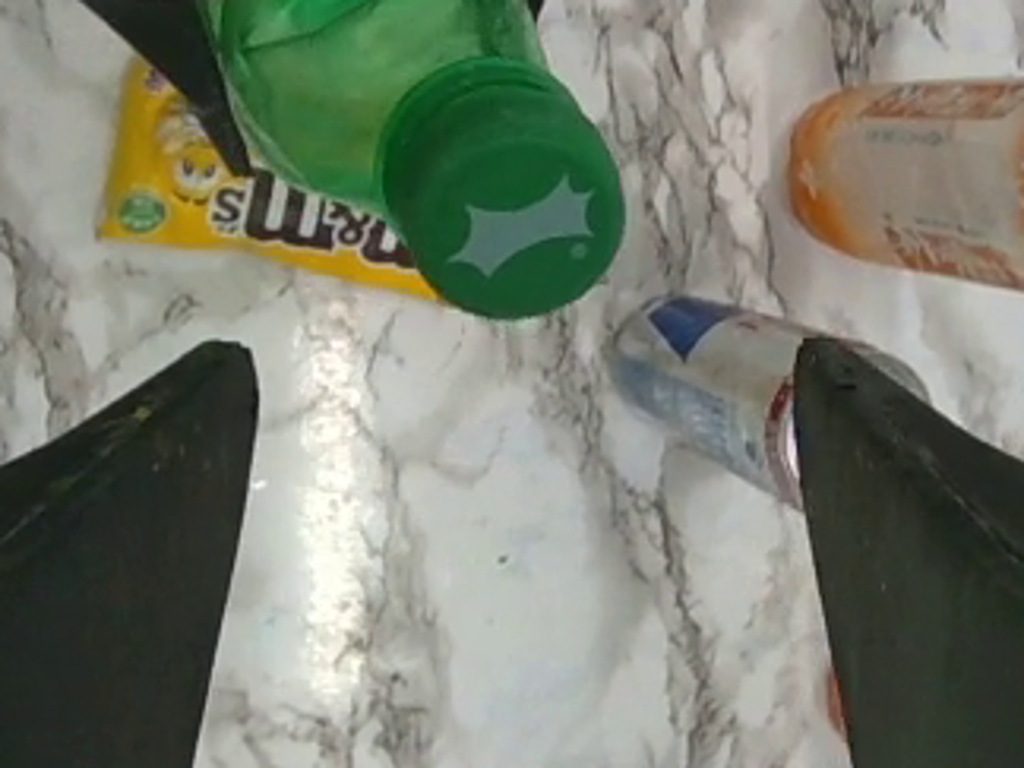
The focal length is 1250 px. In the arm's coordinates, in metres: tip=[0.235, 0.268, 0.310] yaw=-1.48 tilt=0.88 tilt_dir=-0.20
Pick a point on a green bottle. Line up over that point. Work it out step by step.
Green bottle: pixel (390, 80)
Spot straight below the gripper: (277, 235)
Error right in the picture ~ -0.007 m (as if seen from straight overhead; perspective puts the point's pixel right of the landing spot)
Error up in the picture ~ 0.038 m
Picture right, in the arm's axes = (cos(yaw), sin(yaw)) = (cos(-1.48), sin(-1.48)) = (0.091, -0.996)
Picture up, in the arm's axes = (-sin(yaw), cos(yaw)) = (0.996, 0.091)
Move = error right * picture right + error up * picture up = -0.007 * (0.091, -0.996) + 0.038 * (0.996, 0.091) = (0.037, 0.010) m
Goal = tip + move = (0.235, 0.268) + (0.037, 0.010) = (0.272, 0.278) m
Length of the move = sqrt(0.037**2 + 0.010**2) = 0.038 m
Lined up before the move (within 0.02 m)? 0.038 >= 0.02, so no
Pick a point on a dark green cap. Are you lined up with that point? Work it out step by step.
Dark green cap: pixel (504, 191)
Spot straight below the gripper: (277, 235)
Error right in the picture ~ 0.002 m
Error up in the picture ~ 0.021 m
Picture right, in the arm's axes = (cos(yaw), sin(yaw)) = (cos(-1.48), sin(-1.48)) = (0.091, -0.996)
Picture up, in the arm's axes = (-sin(yaw), cos(yaw)) = (0.996, 0.091)
Move = error right * picture right + error up * picture up = 0.002 * (0.091, -0.996) + 0.021 * (0.996, 0.091) = (0.021, 0.000) m
Goal = tip + move = (0.235, 0.268) + (0.021, 0.000) = (0.256, 0.268) m
Length of the move = sqrt(0.021**2 + 0.000**2) = 0.021 m
Lined up (within 0.02 m)? 0.021 >= 0.02, so no
